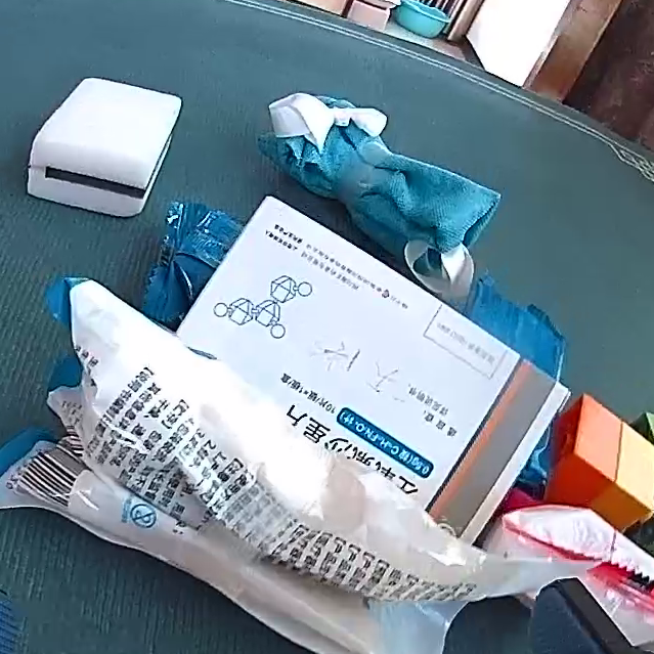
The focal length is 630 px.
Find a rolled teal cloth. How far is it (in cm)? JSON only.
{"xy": [378, 176], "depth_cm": 24.9}
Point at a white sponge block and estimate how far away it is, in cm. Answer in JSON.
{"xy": [106, 145], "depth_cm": 20.9}
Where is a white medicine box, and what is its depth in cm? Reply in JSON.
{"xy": [357, 350], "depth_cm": 16.7}
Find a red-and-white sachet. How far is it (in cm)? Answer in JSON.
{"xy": [593, 555], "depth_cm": 15.0}
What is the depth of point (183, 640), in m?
0.145
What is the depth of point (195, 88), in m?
0.306
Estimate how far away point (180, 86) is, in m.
0.304
